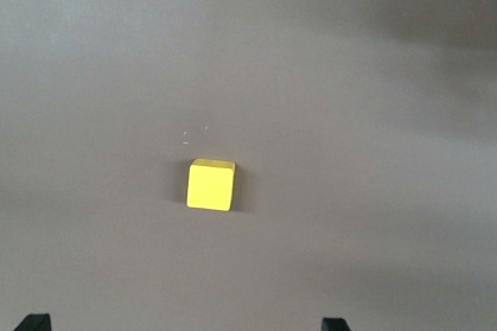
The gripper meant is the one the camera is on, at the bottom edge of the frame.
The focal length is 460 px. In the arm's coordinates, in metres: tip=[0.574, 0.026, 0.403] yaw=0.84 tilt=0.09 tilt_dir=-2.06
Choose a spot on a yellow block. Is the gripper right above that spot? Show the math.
Yellow block: at (211, 177)
Spot straight below the gripper: (237, 169)
Offset right in the picture ≈ -0.028 m
Offset up in the picture ≈ -0.006 m
Picture right, in the arm's axes = (cos(yaw), sin(yaw)) = (cos(0.84), sin(0.84)) = (0.667, 0.745)
Picture up, in the arm's axes = (-sin(yaw), cos(yaw)) = (-0.745, 0.667)
Move = offset right · picture right + offset up · picture up = -0.028 · (0.667, 0.745) + (-0.006) · (-0.745, 0.667) = (-0.014, -0.025) m
Goal = tip + move = (0.574, 0.026) + (-0.014, -0.025) = (0.560, 0.001) m
Length of the move = √((-0.014)² + (-0.025)²) = 0.029 m
Lined up (within 0.02 m)? 0.029 ≥ 0.02, so no
